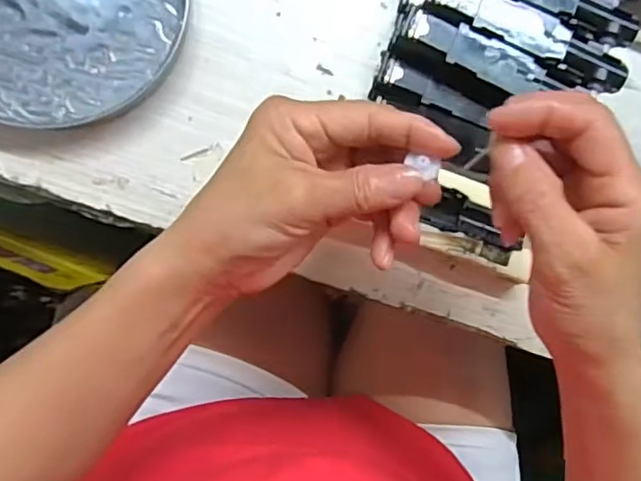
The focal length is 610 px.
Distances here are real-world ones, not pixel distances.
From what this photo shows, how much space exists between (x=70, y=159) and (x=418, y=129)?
0.21 m

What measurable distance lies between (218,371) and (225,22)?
24.6 cm

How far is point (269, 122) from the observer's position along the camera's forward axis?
25.4 cm

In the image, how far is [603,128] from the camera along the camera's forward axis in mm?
209

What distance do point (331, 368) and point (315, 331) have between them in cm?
4.0

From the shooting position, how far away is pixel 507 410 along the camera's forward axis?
0.47 m

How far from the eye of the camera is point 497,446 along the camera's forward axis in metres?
0.45

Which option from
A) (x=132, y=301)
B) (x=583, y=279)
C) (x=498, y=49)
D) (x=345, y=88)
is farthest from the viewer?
(x=345, y=88)

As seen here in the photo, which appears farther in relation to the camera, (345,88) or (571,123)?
(345,88)

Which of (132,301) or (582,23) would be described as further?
(582,23)

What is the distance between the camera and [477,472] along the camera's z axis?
0.43 m

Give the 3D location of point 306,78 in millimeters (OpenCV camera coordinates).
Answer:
(-5, -93, 364)

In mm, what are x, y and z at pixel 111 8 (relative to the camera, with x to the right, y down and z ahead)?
(-108, -123, 358)

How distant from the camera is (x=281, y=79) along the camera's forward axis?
36.5 cm

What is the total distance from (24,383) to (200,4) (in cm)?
21.5

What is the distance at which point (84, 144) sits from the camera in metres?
0.36

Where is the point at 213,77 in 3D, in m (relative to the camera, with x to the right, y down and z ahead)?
(-0.056, -0.091, 0.363)

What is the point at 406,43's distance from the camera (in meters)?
0.33

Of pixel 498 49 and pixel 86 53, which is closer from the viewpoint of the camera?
pixel 498 49

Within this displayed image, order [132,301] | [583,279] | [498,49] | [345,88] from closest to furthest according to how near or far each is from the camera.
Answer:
[583,279] → [132,301] → [498,49] → [345,88]

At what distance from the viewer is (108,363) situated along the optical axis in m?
0.28

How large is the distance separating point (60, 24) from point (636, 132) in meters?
0.34

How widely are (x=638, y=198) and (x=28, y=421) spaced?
0.886ft
